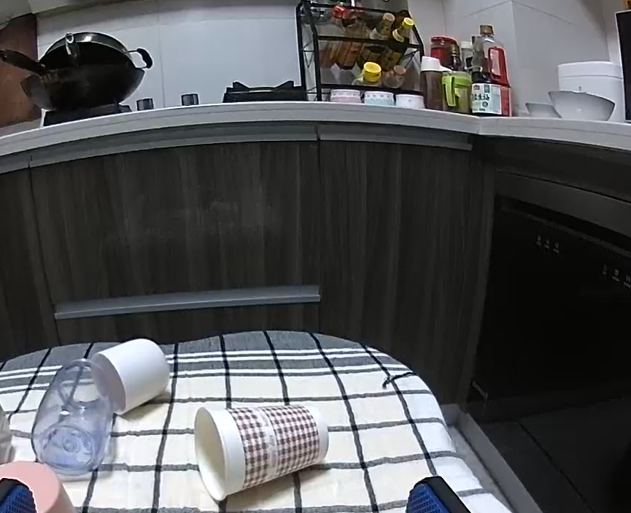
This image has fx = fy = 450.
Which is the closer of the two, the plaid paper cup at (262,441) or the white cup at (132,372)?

The plaid paper cup

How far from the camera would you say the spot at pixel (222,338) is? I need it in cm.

About 59.2 cm

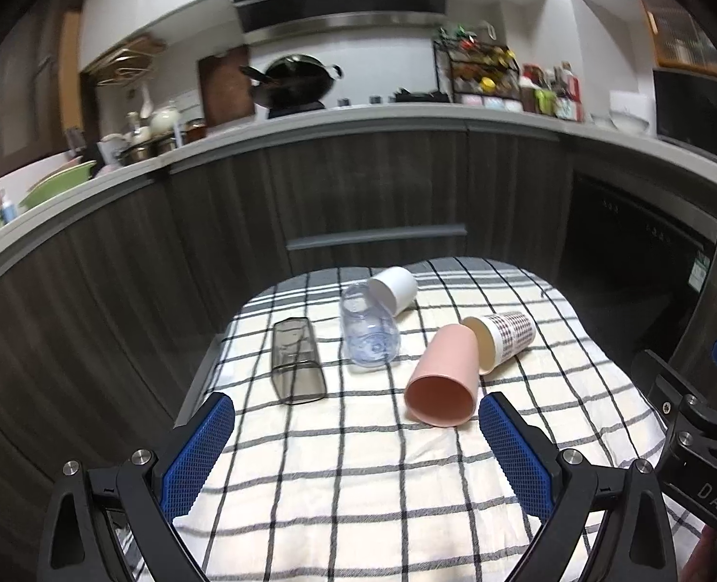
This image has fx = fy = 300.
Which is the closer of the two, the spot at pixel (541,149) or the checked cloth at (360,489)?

The checked cloth at (360,489)

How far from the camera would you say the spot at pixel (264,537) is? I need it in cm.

About 18.5 cm

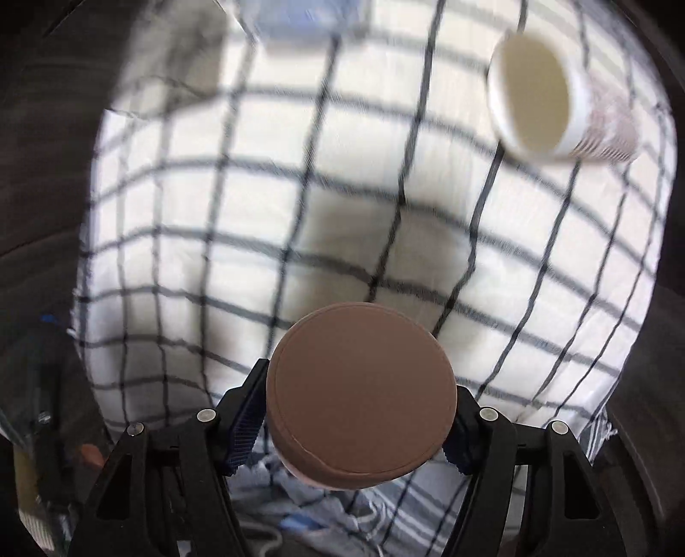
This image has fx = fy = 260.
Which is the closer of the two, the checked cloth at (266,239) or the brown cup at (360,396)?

The brown cup

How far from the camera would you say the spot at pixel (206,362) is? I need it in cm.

About 21.1 cm

